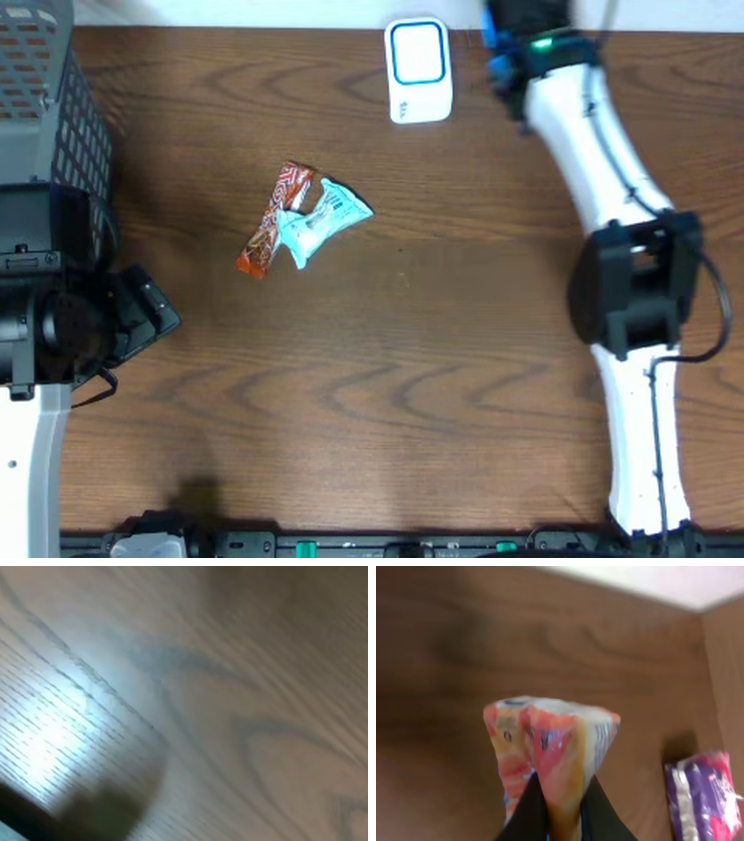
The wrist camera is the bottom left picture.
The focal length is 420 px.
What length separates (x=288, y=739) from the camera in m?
0.347

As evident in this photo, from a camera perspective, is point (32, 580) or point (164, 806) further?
point (164, 806)

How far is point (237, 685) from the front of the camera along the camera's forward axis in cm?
33.6

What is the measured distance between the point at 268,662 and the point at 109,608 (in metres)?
0.130

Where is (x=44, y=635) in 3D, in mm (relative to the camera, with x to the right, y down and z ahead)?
(-109, -53, 322)

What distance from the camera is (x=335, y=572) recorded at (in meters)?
0.318

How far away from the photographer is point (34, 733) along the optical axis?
340mm

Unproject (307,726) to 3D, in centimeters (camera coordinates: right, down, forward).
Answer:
(9.9, 1.8, 34.5)

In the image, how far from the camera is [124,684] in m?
0.333

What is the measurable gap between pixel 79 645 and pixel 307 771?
210mm

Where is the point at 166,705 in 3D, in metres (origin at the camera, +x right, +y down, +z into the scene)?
(-0.014, 0.001, 0.338)

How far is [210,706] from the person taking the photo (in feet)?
1.111

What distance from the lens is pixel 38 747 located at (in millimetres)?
343

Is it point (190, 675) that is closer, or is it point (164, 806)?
point (190, 675)

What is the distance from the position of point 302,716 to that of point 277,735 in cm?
2.4

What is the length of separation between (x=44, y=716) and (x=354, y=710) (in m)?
0.248

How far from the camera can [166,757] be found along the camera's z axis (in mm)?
348

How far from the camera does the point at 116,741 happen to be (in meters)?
0.343

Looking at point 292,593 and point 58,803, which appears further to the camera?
point 58,803

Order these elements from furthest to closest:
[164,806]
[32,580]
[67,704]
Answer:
[164,806], [67,704], [32,580]

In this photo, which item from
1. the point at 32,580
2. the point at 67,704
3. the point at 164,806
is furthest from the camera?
the point at 164,806

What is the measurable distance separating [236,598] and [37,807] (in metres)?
0.237

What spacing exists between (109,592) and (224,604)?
0.288 feet
